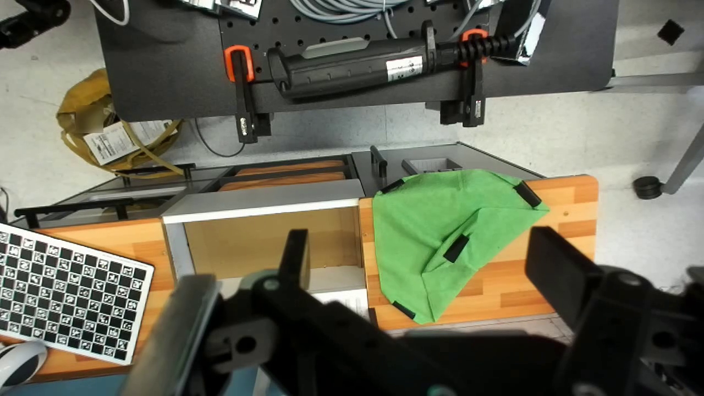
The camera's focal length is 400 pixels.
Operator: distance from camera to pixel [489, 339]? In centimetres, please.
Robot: 9.5
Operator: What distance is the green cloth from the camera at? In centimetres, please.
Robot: 68.5
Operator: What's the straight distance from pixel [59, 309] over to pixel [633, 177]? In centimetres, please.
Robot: 156.5
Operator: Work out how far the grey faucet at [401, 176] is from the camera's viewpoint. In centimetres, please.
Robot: grey faucet not visible
